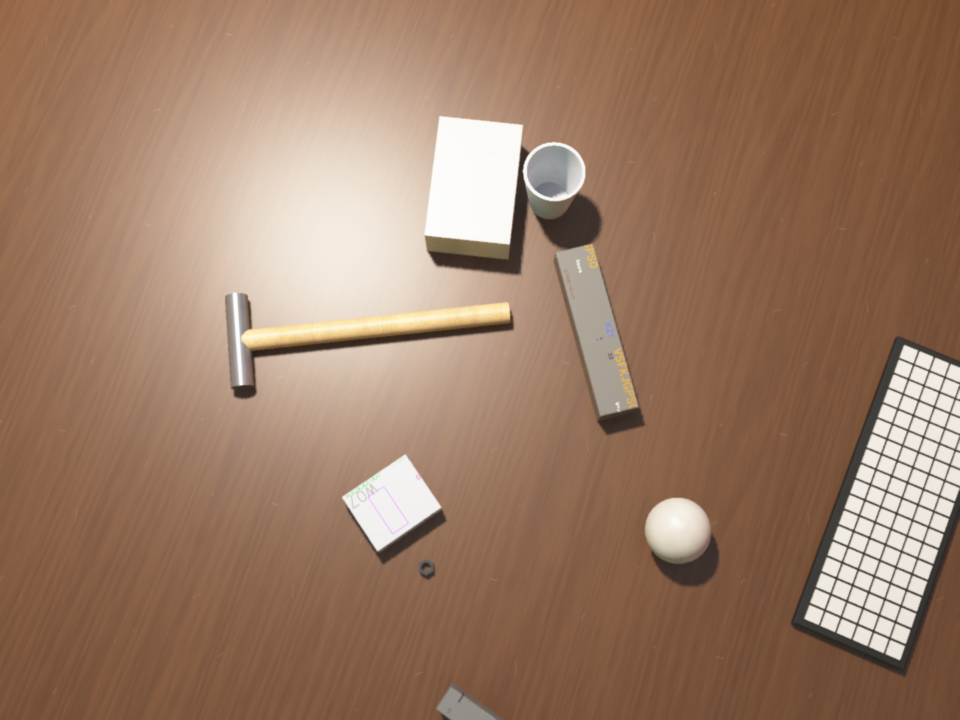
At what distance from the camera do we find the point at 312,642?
127.3 cm

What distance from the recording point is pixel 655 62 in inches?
55.94

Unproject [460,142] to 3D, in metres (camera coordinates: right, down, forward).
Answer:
(-0.023, -0.255, 1.334)

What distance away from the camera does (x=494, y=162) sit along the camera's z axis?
1329 mm

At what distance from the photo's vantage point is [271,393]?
52.45 inches

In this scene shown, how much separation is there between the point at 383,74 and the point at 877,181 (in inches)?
24.44

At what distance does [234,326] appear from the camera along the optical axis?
52.04 inches

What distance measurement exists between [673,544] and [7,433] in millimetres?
771

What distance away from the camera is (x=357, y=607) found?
128.1cm

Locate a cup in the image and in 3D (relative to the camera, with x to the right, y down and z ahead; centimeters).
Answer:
(553,178), at (8.9, -21.9, 137.4)

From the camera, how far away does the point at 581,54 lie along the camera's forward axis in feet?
4.669

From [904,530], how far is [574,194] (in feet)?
1.742

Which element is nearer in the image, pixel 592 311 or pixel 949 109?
pixel 592 311

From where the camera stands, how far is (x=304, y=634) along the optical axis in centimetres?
127.5

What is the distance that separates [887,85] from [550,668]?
82.0 cm

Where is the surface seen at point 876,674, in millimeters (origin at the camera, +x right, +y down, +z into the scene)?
(441, 350, 1267)

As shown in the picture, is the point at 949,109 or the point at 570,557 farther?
the point at 949,109
